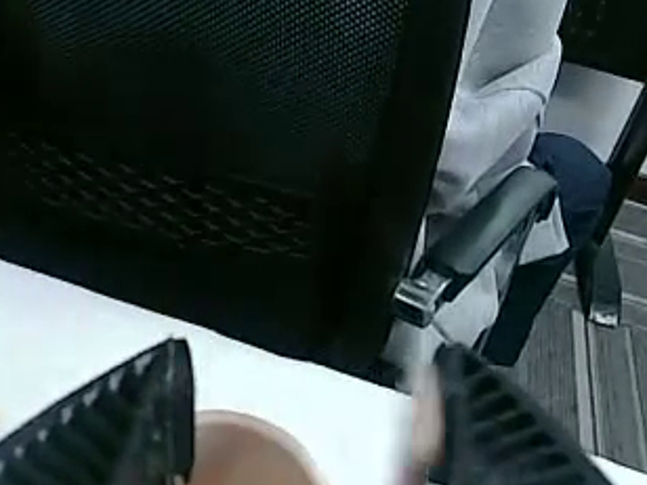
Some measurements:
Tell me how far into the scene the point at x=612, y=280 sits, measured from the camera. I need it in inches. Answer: 65.7 inches
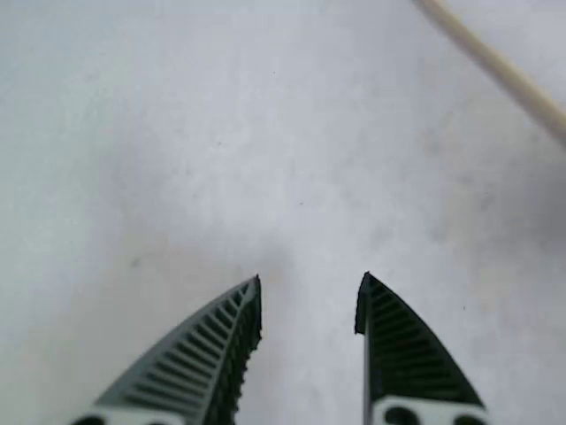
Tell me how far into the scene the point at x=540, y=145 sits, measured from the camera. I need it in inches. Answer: 6.8 inches
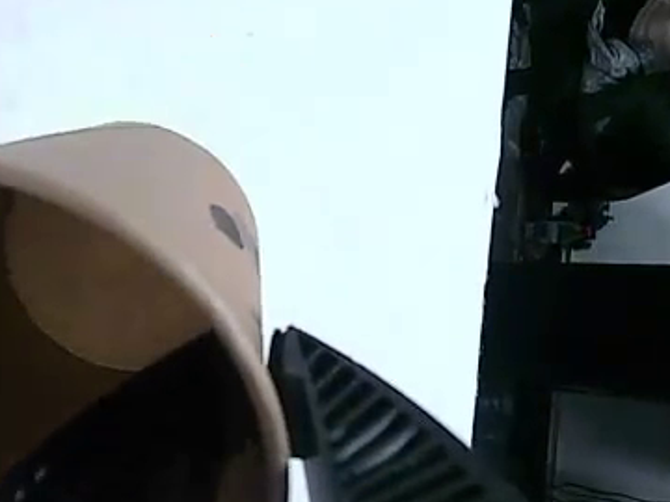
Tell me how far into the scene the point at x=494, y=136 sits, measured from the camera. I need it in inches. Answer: 16.8 inches
